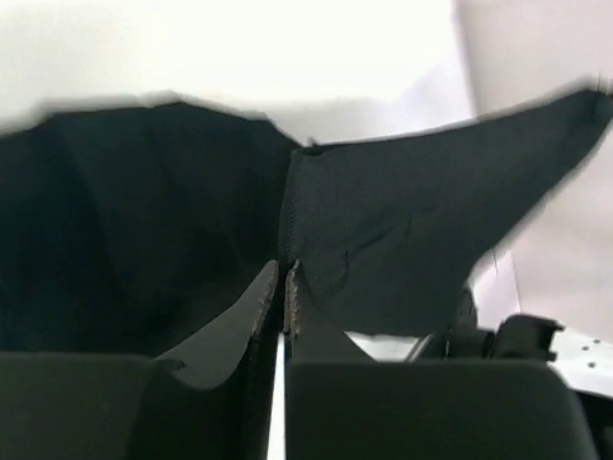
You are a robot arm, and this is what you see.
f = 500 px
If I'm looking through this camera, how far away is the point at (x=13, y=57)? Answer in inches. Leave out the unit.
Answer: 11
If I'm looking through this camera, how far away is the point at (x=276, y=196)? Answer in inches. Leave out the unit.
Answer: 17
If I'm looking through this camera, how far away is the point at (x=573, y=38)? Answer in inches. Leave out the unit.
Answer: 27
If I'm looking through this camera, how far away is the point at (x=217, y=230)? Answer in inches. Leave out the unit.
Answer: 15
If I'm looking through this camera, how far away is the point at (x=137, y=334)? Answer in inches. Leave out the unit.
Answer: 13
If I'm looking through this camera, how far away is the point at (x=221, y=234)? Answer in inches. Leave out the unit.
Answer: 15
